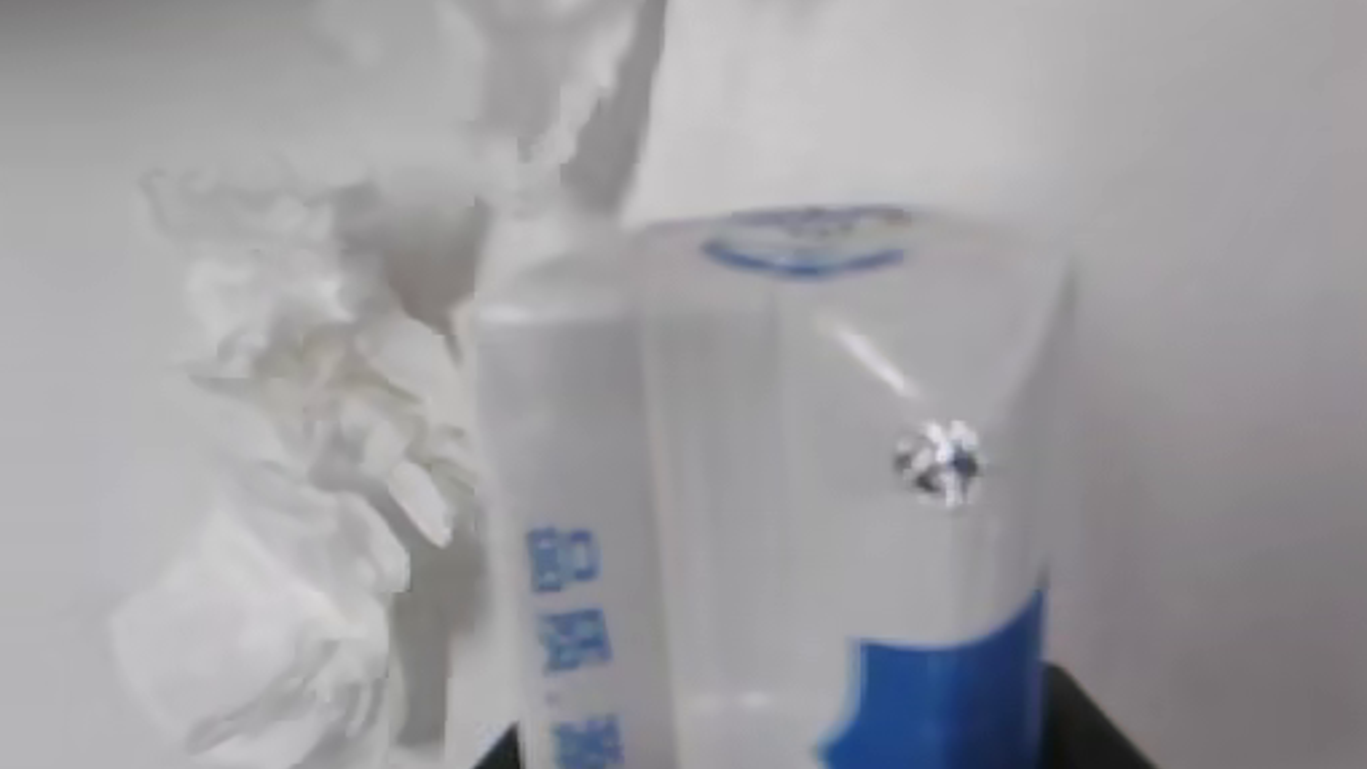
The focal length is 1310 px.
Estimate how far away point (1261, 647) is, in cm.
22.0
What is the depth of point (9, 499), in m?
0.247
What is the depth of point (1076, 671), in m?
0.226
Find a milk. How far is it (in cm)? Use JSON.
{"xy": [762, 711], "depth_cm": 8.8}
